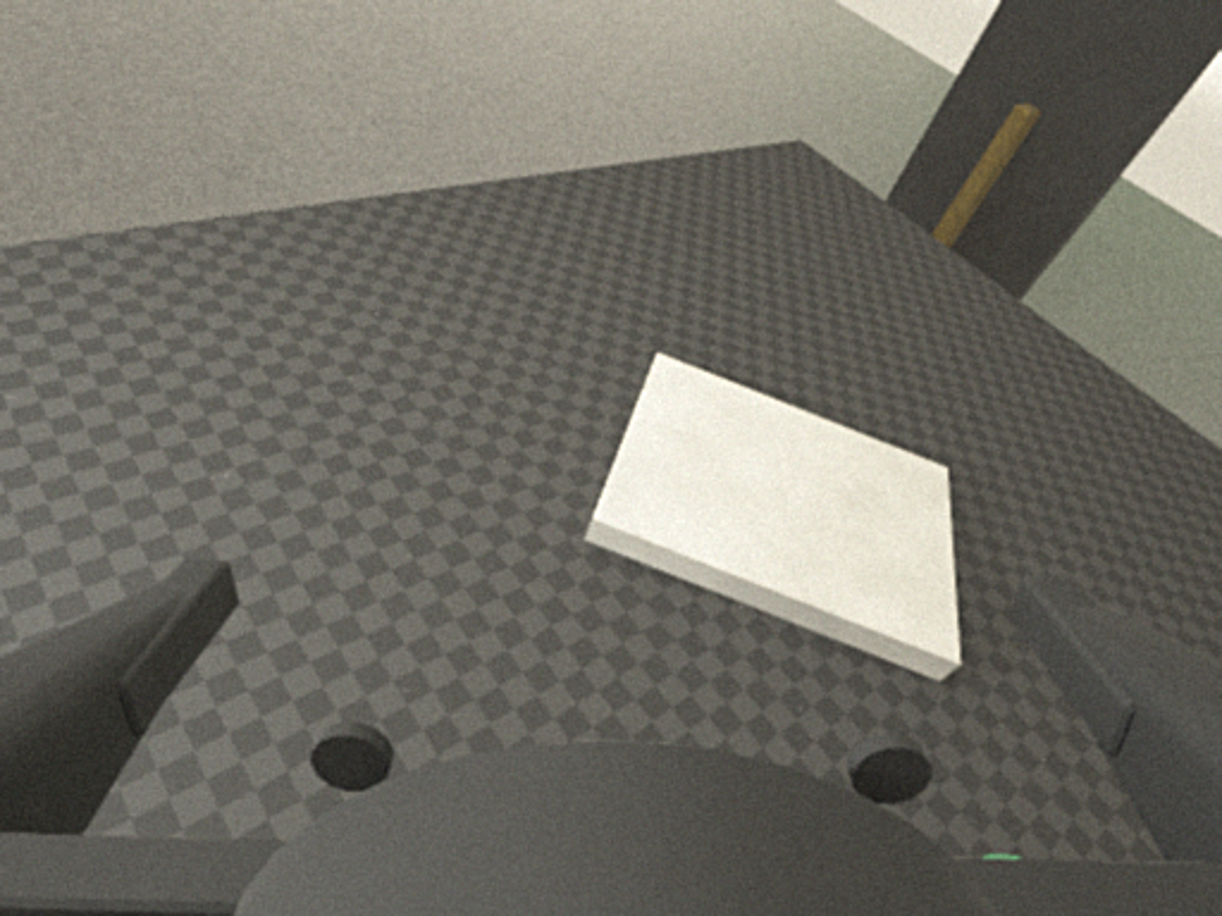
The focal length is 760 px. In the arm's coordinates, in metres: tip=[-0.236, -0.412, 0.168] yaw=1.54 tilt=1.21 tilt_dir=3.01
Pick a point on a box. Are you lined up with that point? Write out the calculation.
Box: at (786, 516)
Where the gripper would land, going straight down: below the picture
Offset right in the picture ≈ 0.166 m
Offset up in the picture ≈ 0.231 m
Picture right, in the arm's axes = (cos(yaw), sin(yaw)) = (cos(1.54), sin(1.54)) = (0.031, 1.000)
Picture up, in the arm's axes = (-sin(yaw), cos(yaw)) = (-1.000, 0.031)
Move = offset right × picture right + offset up × picture up = 0.166 × (0.031, 1.000) + 0.231 × (-1.000, 0.031) = (-0.226, 0.173) m
Target = tip + move = (-0.236, -0.412) + (-0.226, 0.173) = (-0.462, -0.239) m
Length of the move = √((-0.226)² + 0.173²) = 0.285 m
Lined up (within 0.02 m)? 0.285 ≥ 0.02, so no
